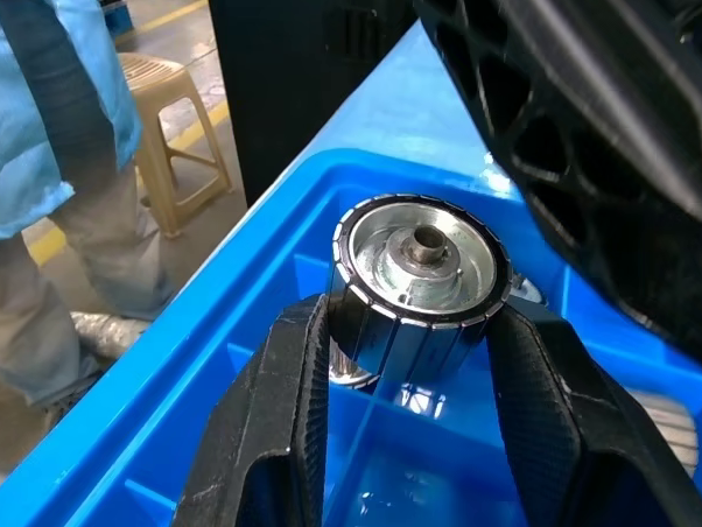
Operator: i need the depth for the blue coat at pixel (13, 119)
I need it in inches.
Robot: 20.9 inches
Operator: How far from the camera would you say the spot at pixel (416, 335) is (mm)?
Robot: 81 millimeters
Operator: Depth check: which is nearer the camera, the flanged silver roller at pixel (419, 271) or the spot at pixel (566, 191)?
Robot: the spot at pixel (566, 191)
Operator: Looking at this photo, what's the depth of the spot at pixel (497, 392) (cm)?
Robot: 8.8 centimeters
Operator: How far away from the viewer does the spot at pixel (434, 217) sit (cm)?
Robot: 10.1 centimeters
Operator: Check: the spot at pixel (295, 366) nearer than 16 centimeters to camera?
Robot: yep
